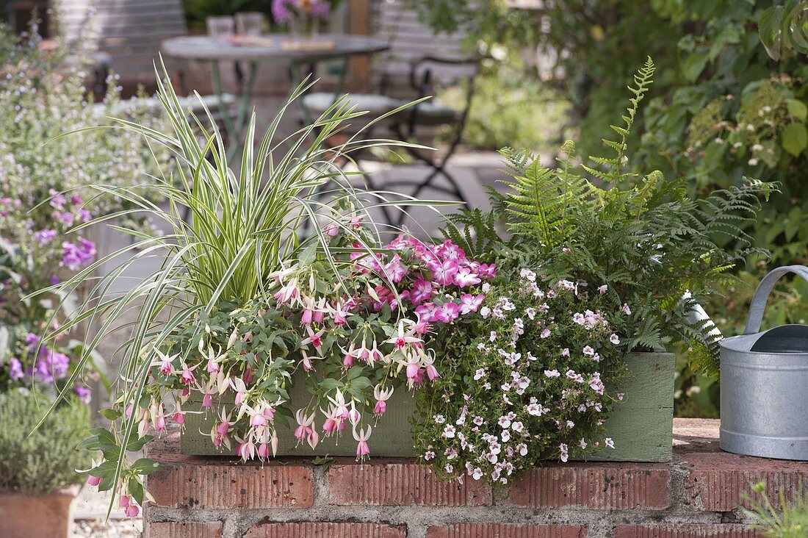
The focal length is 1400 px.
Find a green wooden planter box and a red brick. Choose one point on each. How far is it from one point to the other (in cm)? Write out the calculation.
Green wooden planter box: pixel (394, 430), depth: about 208.2 cm
Red brick: pixel (233, 486), depth: about 204.6 cm
Offset in the image plane: about 24.9 cm
Depth offset = 208.2 - 204.6 = 3.6 cm
Distance = sqrt(offset in the image plane^2 + depth offset^2) = sqrt(24.9^2 + 3.6^2) = 25.2 cm
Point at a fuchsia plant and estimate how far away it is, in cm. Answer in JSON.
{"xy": [314, 346], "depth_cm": 201.0}
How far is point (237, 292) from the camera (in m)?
2.138
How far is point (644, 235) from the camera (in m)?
2.090
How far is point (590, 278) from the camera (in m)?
2.111
